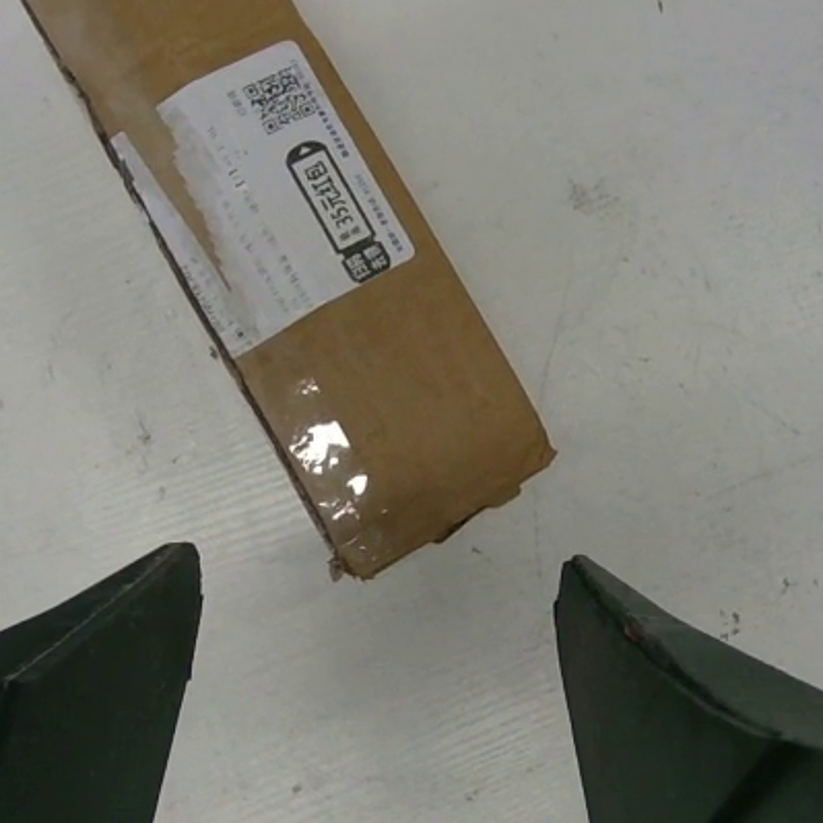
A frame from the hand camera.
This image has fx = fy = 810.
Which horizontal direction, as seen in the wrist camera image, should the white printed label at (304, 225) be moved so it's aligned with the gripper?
right
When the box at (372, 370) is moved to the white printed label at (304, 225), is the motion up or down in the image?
up
